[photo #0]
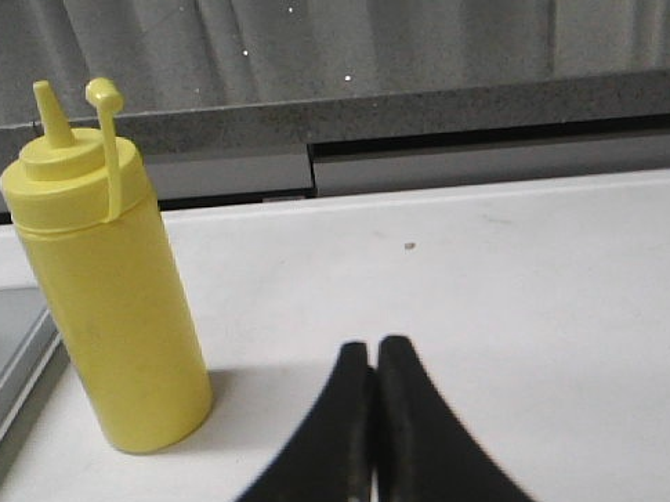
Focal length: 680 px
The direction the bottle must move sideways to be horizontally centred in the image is right.
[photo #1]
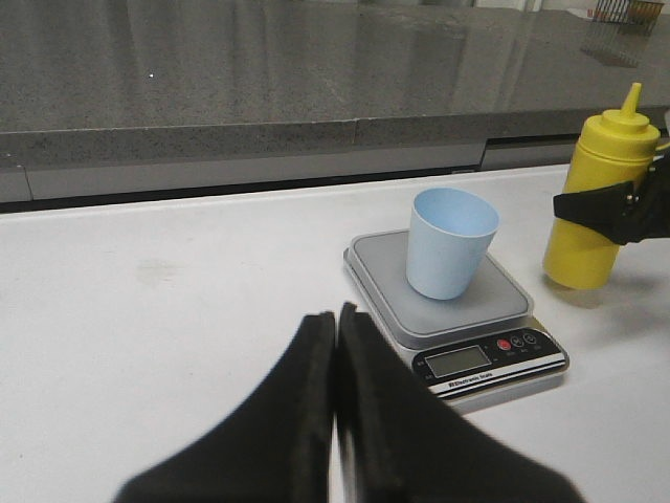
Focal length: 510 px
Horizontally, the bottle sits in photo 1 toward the right.
